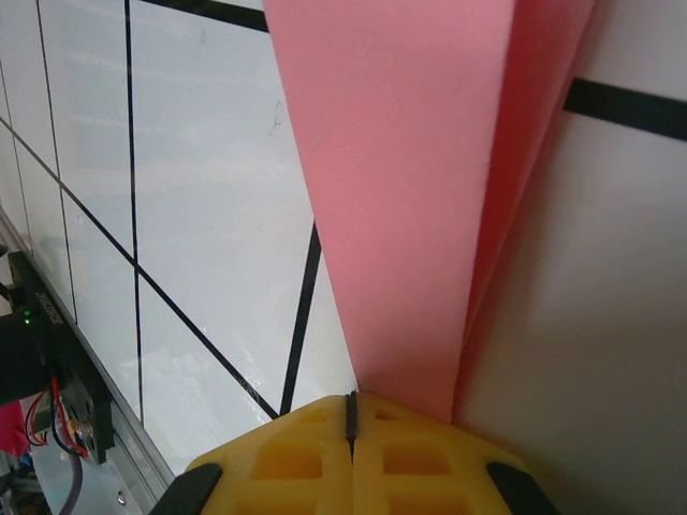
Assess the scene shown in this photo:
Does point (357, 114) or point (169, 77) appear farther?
point (169, 77)

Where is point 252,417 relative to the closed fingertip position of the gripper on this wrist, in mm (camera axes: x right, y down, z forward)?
(-31, 16, 43)

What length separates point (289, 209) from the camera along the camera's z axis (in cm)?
9.9

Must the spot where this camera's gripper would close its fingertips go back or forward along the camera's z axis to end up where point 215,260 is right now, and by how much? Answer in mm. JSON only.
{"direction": "forward", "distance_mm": 37}

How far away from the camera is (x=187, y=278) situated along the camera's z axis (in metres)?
0.147

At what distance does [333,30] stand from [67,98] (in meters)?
0.180

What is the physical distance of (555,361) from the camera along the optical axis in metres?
0.064

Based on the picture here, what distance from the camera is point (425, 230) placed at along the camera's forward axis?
0.071 m

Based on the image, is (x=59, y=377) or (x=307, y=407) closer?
(x=307, y=407)

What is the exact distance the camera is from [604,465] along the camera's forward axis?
0.062m

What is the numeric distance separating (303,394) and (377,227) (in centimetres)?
5.7

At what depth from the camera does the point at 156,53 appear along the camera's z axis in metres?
0.127

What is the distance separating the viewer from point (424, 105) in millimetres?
64

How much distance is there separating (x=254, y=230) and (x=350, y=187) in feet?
0.133

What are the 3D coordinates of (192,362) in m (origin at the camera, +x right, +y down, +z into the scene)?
(-0.057, 0.038, 0.159)

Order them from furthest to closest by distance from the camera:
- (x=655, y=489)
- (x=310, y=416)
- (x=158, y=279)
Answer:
(x=158, y=279), (x=310, y=416), (x=655, y=489)

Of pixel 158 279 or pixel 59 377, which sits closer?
pixel 158 279

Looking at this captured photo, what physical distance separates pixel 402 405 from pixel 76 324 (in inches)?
10.87

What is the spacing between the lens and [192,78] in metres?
0.116

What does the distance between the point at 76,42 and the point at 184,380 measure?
144 millimetres

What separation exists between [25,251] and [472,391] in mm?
415

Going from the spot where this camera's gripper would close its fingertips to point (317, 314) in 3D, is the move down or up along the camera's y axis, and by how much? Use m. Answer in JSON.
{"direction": "up", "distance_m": 0.022}

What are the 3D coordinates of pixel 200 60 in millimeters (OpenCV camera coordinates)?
(-38, -53, 112)

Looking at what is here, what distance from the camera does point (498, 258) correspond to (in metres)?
0.067

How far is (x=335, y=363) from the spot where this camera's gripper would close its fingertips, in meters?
0.013

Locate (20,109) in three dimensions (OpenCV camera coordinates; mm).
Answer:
(-199, -94, 259)

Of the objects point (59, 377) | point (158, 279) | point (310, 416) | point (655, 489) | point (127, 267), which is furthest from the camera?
point (59, 377)
